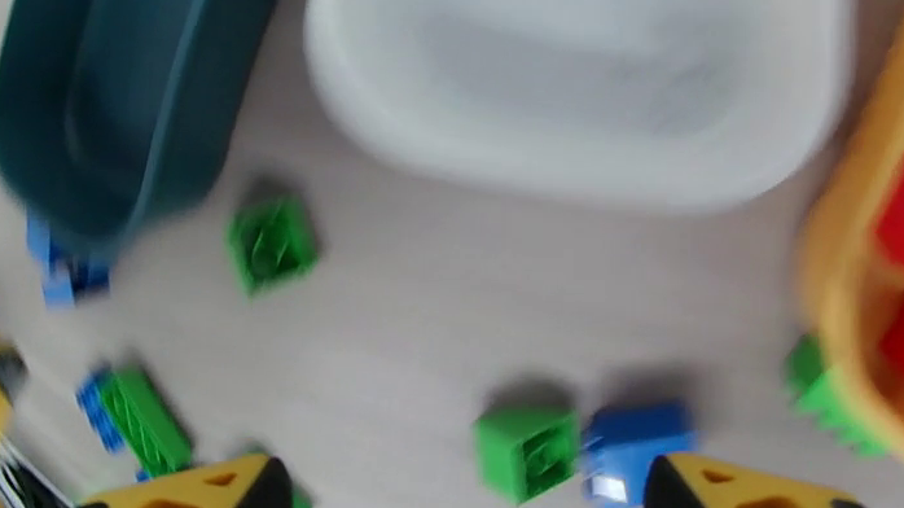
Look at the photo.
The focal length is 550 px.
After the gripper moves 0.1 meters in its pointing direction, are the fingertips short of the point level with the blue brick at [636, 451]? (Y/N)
N
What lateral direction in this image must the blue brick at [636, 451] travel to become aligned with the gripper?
left
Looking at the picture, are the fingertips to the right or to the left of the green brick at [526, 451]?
left
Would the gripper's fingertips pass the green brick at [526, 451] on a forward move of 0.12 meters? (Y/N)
Y
